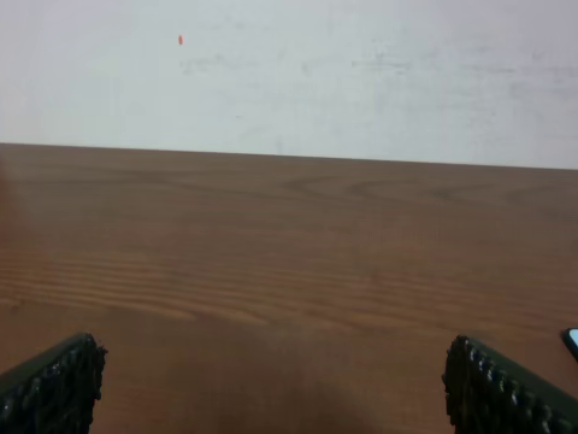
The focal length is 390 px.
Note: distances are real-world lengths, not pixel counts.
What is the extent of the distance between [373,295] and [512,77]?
39.7cm

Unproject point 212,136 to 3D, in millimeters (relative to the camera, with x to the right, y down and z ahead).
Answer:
(-121, -127, 616)

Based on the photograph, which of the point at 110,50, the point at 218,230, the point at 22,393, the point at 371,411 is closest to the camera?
the point at 22,393

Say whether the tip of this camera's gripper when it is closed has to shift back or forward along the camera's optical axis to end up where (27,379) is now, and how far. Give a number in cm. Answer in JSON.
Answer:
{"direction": "back", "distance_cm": 2.7}

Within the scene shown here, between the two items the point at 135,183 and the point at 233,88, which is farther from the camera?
the point at 233,88

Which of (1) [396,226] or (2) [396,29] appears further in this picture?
(2) [396,29]

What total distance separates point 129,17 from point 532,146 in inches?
24.14

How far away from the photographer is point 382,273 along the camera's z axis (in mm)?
380

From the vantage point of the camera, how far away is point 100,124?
2.034 feet

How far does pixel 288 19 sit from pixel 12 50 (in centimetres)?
41.6

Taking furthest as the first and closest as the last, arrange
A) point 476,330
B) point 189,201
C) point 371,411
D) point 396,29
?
1. point 396,29
2. point 189,201
3. point 476,330
4. point 371,411

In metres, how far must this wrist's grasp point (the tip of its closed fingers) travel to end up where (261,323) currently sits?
0.232

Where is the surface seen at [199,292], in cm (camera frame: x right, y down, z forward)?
(-8.1, 6.7, 34.9)

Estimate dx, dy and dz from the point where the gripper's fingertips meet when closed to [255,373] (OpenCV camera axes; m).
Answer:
(-0.020, 0.078, 0.184)

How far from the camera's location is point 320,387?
0.271m

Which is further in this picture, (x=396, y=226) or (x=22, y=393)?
(x=396, y=226)

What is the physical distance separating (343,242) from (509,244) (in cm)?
18.1

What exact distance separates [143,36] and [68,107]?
17.8 cm

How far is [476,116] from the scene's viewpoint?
571 millimetres

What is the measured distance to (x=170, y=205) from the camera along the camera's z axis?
48.0 centimetres

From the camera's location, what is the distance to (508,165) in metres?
0.607

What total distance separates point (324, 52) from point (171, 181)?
277mm

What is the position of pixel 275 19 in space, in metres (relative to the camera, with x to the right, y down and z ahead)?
(-0.019, -0.265, 0.525)

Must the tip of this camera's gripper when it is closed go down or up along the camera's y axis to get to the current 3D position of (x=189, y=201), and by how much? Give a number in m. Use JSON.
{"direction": "up", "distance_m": 0.053}

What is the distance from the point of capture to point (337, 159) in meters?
0.613

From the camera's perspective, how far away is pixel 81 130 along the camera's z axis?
0.627m

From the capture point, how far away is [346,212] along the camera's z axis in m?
0.475
